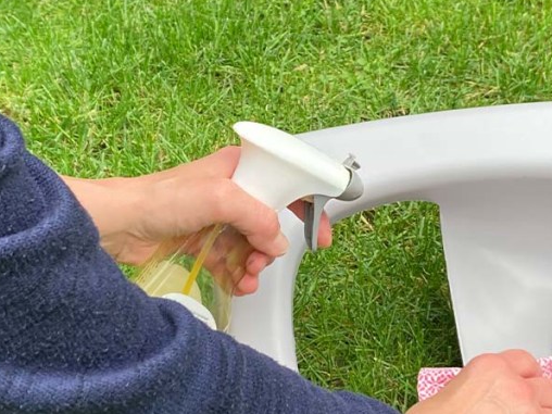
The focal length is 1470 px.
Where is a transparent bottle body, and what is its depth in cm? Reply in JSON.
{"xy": [199, 270], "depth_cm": 106.8}
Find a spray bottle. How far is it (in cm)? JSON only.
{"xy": [224, 247], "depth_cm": 108.0}
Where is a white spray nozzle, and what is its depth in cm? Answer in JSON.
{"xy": [292, 173], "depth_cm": 101.2}
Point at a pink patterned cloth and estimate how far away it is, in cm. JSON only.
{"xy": [551, 368], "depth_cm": 119.3}
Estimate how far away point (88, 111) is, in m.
1.481
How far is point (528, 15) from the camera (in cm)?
148.6
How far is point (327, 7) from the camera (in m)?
1.531
